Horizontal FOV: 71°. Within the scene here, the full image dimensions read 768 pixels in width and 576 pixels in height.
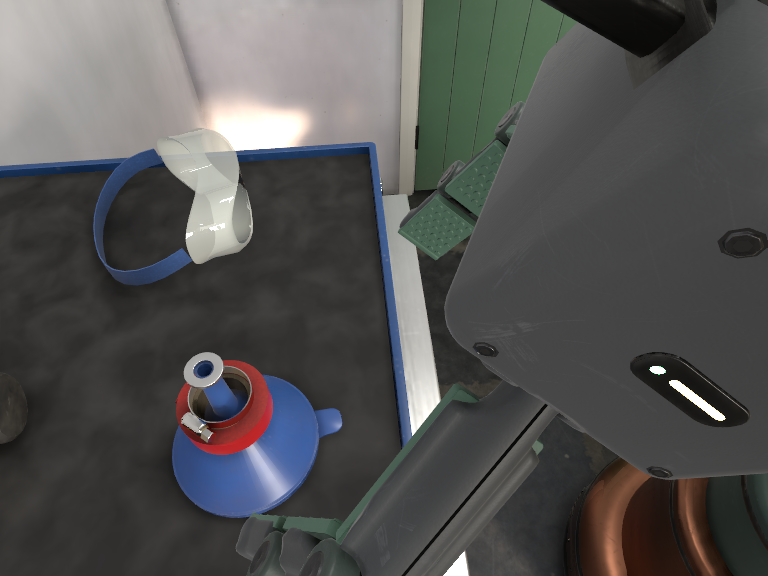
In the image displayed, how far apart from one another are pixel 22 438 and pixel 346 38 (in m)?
1.328

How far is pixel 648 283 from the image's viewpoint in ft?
0.209

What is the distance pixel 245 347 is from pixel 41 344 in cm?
18.6

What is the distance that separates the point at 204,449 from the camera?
360 mm

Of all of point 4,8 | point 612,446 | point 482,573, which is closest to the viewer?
point 612,446

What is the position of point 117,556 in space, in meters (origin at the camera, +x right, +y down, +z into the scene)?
(-0.191, 0.192, 0.383)

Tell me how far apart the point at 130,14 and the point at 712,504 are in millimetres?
1416

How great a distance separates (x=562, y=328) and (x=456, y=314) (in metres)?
0.018

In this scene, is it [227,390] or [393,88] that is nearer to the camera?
[227,390]

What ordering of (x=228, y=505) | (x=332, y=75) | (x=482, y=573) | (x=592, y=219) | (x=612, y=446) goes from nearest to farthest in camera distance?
1. (x=592, y=219)
2. (x=612, y=446)
3. (x=228, y=505)
4. (x=482, y=573)
5. (x=332, y=75)

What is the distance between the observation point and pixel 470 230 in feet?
0.786

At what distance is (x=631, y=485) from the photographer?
1.148m

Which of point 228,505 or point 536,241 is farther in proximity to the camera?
point 228,505

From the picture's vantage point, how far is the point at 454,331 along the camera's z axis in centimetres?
9.1

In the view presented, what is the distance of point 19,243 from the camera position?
1.833 ft

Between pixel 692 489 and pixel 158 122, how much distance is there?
1.297m

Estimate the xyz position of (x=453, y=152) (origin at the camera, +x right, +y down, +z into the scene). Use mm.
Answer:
(238, -463, 1831)

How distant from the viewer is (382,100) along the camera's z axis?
1.639 m

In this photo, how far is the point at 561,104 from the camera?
0.101 meters

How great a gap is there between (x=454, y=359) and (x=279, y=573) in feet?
4.727

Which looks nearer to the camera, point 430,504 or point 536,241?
point 536,241

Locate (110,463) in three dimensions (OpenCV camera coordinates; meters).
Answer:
(-0.216, 0.138, 0.422)

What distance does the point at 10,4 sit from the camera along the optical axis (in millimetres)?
707
